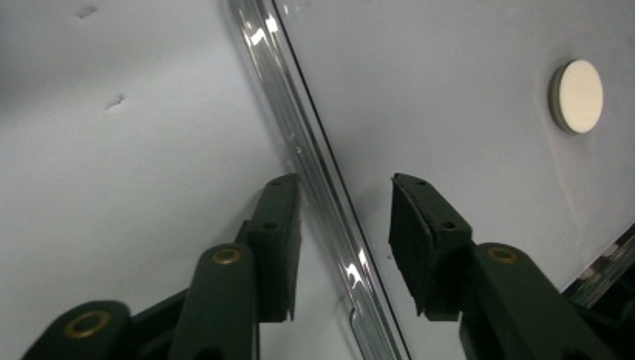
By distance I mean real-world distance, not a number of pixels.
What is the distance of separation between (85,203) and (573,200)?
0.212 m

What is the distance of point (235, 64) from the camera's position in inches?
3.86

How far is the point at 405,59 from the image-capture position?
12.5 cm

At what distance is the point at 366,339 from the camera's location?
11.8 centimetres

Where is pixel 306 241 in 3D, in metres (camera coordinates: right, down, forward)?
(-0.004, 0.020, 0.109)

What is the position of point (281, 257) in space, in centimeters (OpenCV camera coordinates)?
(-0.7, 1.6, 6.9)

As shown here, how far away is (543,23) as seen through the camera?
160 mm

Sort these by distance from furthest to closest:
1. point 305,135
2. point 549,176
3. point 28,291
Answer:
1. point 549,176
2. point 305,135
3. point 28,291

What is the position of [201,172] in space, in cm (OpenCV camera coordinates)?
(-3.3, -0.2, 9.5)

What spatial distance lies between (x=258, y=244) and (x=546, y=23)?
0.177m

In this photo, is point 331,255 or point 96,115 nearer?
point 96,115

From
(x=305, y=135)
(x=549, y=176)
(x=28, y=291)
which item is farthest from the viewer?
(x=549, y=176)

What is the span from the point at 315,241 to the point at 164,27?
0.077 meters

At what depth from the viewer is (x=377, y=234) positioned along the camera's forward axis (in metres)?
0.121

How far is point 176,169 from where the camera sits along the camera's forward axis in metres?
0.092

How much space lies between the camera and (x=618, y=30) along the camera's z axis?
189mm

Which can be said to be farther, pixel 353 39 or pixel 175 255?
pixel 353 39

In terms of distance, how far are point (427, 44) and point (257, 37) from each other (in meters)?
0.068

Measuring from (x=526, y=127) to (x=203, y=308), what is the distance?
16.1cm

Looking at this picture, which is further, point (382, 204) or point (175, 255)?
point (382, 204)

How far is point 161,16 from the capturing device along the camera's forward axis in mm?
89

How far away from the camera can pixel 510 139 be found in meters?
0.152
